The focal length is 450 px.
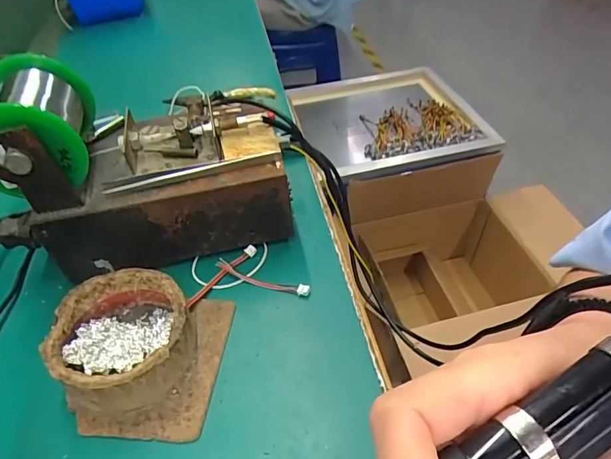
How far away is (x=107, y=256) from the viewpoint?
13.33 inches

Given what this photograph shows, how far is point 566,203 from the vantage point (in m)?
1.242

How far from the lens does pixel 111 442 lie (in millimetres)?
262

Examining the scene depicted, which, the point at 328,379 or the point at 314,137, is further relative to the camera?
the point at 314,137

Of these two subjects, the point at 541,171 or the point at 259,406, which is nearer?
the point at 259,406

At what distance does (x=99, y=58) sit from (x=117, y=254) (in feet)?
2.883

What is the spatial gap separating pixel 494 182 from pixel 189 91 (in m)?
0.861

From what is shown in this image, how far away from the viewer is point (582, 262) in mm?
293

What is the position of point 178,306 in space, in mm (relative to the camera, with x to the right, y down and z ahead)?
(-80, 49, 284)

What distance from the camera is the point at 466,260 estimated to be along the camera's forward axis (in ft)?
4.244

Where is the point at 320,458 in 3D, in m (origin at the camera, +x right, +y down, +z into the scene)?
(0.009, 0.130, 0.249)

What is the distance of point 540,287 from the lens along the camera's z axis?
129.2 cm

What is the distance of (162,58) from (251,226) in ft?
2.659

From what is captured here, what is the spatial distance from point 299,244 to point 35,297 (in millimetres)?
210

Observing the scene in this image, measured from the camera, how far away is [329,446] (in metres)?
0.253

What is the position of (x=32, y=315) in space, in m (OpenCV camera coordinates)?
(-0.205, 0.064, 0.337)

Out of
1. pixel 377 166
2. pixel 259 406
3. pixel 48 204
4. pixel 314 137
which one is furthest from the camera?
pixel 314 137

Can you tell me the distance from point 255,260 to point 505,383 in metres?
0.253

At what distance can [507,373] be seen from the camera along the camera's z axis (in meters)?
0.129

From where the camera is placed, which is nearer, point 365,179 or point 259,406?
point 259,406

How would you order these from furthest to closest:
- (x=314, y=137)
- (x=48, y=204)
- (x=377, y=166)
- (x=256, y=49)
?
(x=314, y=137), (x=377, y=166), (x=256, y=49), (x=48, y=204)

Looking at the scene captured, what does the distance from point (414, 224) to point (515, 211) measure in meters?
0.279

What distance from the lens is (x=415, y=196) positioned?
110.5cm
